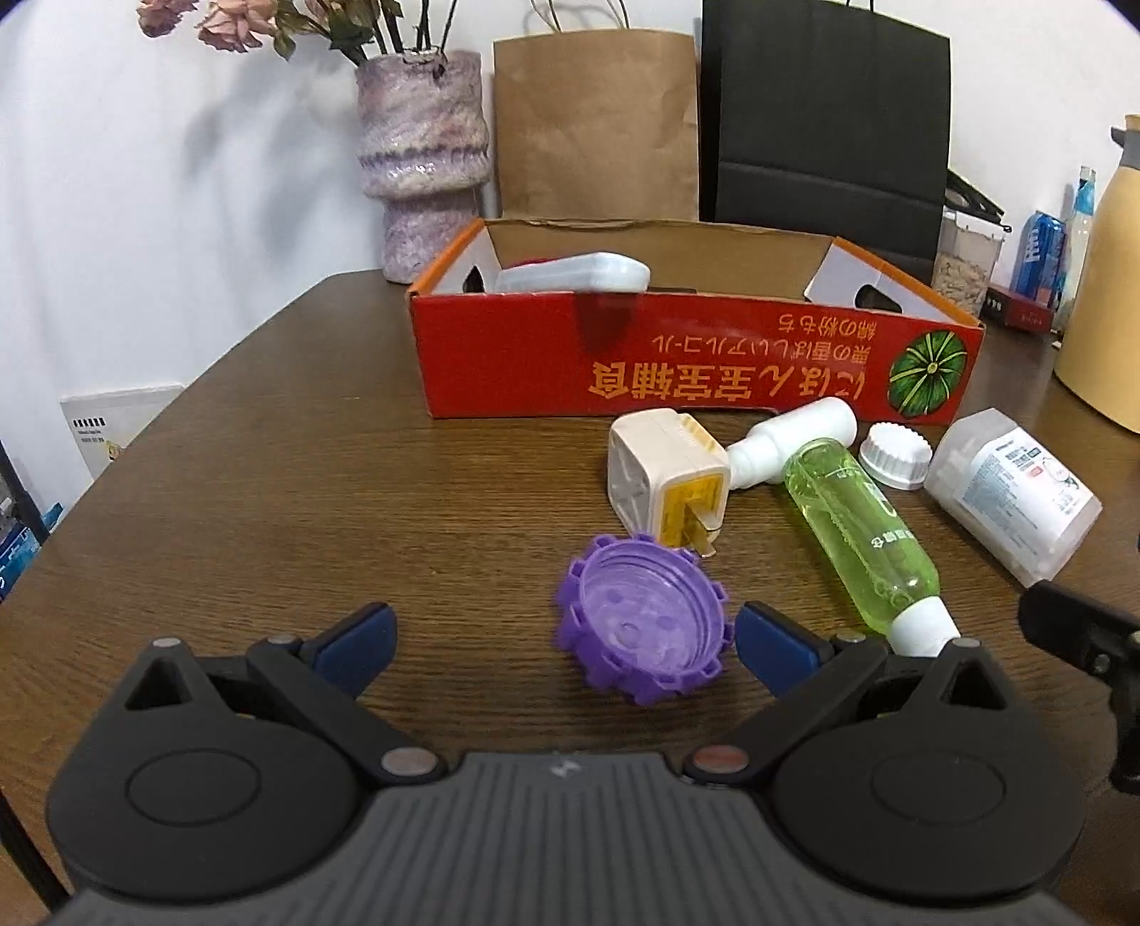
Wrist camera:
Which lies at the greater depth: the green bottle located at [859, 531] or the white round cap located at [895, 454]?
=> the white round cap
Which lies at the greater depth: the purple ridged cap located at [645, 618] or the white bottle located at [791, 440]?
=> the white bottle
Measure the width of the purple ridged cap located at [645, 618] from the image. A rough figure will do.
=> 5 cm
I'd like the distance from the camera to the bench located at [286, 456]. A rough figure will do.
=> 25 cm
